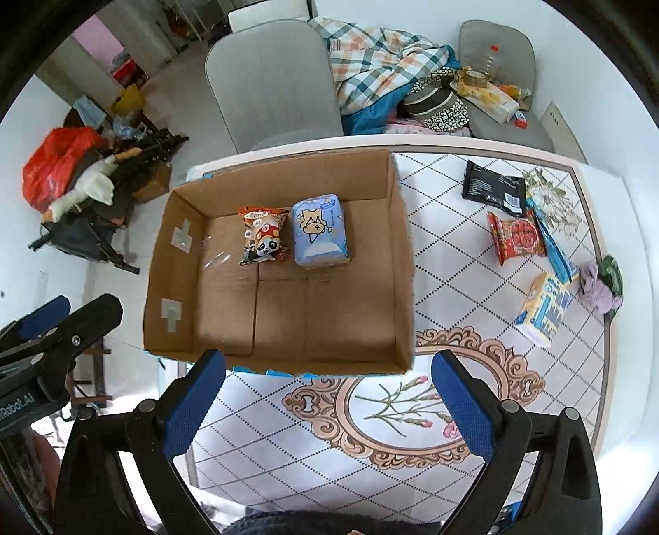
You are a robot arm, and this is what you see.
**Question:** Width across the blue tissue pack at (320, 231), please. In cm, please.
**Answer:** Looks like 7.3 cm.

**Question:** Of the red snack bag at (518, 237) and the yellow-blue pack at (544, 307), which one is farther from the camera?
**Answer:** The red snack bag.

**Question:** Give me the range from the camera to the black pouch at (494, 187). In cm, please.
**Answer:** I'd say 32.7 cm.

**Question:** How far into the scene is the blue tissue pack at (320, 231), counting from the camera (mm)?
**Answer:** That's 336 mm.

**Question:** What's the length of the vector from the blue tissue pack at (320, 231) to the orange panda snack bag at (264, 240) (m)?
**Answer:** Around 0.079 m, point to point.

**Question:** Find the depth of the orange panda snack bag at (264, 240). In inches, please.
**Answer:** Approximately 13.5 in.

